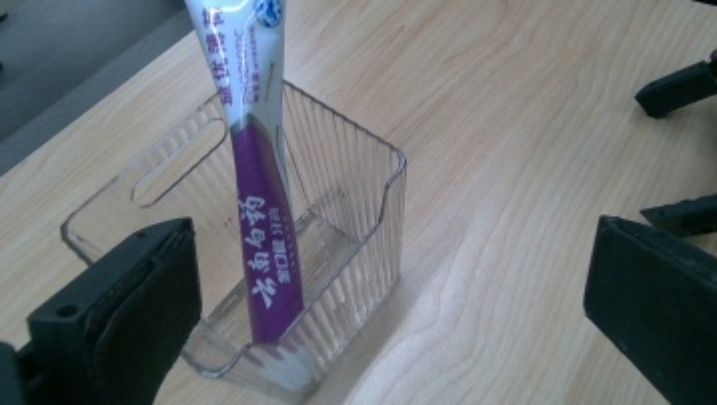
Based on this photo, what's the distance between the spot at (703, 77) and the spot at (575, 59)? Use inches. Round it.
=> approx. 4 inches
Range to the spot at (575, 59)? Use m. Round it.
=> approx. 0.34 metres
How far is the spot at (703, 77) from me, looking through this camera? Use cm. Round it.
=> approx. 27 centimetres
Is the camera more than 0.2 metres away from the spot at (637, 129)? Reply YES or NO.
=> YES
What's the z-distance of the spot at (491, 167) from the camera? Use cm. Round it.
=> approx. 29 centimetres
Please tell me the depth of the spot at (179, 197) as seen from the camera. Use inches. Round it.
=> approx. 8 inches
